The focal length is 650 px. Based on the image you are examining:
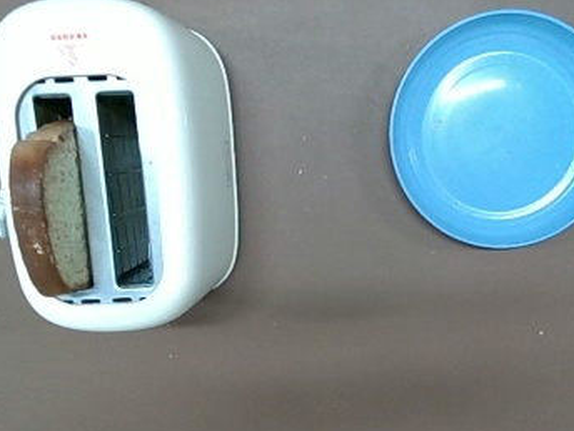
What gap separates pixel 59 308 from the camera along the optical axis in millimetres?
450

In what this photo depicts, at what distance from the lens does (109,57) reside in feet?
1.42

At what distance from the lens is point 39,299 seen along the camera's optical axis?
45.2cm

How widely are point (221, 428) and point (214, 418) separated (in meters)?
0.01

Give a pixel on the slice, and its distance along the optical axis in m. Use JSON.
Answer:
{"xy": [50, 206], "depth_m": 0.403}

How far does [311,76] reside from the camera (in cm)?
57.9

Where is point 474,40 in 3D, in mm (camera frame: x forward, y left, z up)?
(548, -158, 146)

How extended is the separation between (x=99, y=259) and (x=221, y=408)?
23.9cm

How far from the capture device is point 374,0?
567 millimetres

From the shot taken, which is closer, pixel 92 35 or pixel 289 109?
pixel 92 35

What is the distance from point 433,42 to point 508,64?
0.07 meters

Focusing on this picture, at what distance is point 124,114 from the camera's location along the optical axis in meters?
0.47

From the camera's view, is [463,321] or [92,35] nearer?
[92,35]

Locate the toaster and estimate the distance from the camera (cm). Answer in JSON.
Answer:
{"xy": [182, 149], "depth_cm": 44.1}

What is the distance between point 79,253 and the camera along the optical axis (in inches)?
17.23

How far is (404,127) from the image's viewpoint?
0.56 meters

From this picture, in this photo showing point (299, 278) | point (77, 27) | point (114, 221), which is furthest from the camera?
point (299, 278)

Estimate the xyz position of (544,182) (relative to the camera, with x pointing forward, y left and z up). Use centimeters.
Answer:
(55.7, -22.7, 2.9)

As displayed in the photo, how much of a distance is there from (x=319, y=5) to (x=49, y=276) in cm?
32.2
